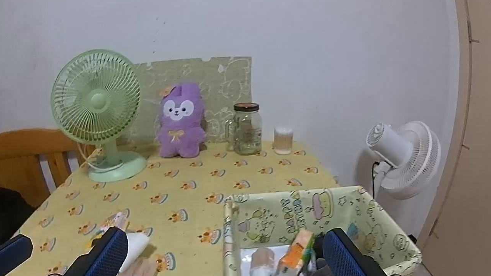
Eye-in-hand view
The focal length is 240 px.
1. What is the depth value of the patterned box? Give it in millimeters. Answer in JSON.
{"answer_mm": 298}
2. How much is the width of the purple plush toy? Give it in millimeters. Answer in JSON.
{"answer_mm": 118}
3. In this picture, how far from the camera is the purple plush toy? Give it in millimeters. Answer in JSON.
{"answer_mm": 646}
